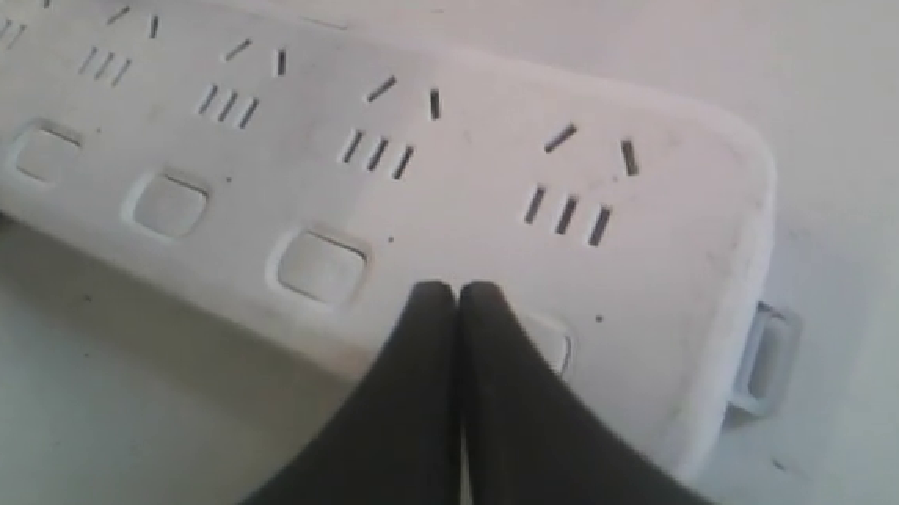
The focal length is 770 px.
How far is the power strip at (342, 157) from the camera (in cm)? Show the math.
Actual size: about 6.3 cm
Opposite edges: (286, 347), (378, 40)
Apparent size = sqrt((378 - 286)^2 + (347 - 40)^2) = 320 px
Distance = focal length * actual size / apparent size = 770 * 6.3 / 320 = 15.2 cm
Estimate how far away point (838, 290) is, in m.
0.142
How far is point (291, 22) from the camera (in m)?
0.171
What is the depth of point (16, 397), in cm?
18.5
